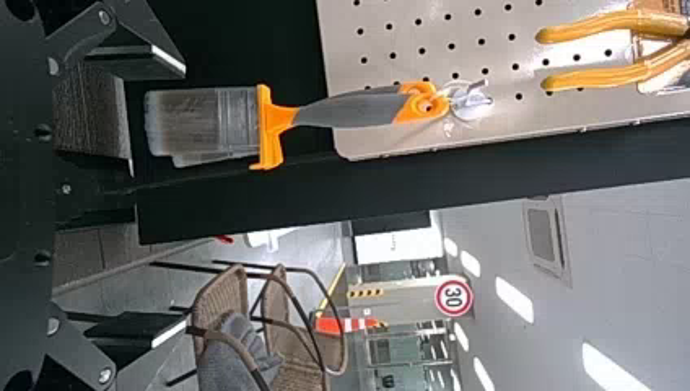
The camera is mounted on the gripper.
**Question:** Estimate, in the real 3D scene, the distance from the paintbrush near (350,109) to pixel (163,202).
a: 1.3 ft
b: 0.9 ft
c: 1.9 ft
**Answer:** b: 0.9 ft

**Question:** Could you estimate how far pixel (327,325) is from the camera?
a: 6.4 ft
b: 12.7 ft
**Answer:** b: 12.7 ft

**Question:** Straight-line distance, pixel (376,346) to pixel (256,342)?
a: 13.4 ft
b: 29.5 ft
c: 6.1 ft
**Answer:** a: 13.4 ft

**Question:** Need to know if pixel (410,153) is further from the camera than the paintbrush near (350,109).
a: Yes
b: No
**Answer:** a: Yes

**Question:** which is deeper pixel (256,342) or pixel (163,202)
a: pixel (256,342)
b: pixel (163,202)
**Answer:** a: pixel (256,342)

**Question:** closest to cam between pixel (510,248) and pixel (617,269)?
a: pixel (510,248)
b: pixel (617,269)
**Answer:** b: pixel (617,269)

